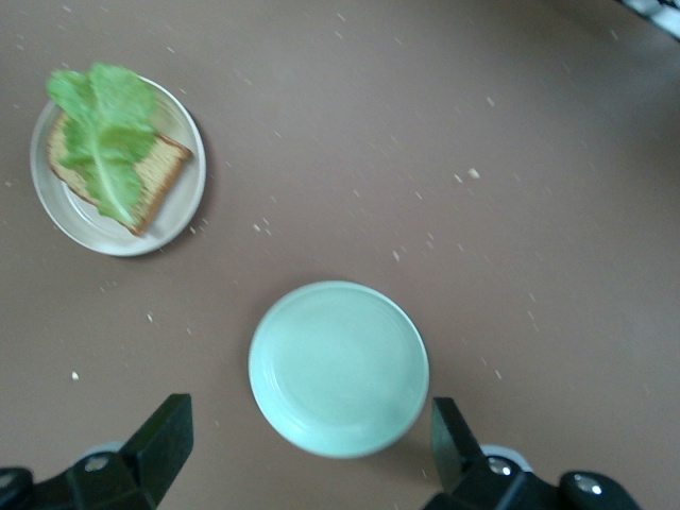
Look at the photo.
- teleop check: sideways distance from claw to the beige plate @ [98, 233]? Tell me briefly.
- Estimate: 0.265m to the left.
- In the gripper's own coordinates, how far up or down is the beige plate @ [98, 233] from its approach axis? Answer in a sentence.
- That's 0.051m up, gripper frame.
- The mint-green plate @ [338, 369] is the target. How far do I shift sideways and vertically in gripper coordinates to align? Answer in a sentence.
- It's 0.008m to the right and 0.105m down in the gripper's frame.
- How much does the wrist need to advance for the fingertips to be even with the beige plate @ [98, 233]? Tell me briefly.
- Approx. 0.312m.
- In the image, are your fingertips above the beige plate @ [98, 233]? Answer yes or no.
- No.
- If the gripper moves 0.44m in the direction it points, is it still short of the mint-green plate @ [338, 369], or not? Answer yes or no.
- No.
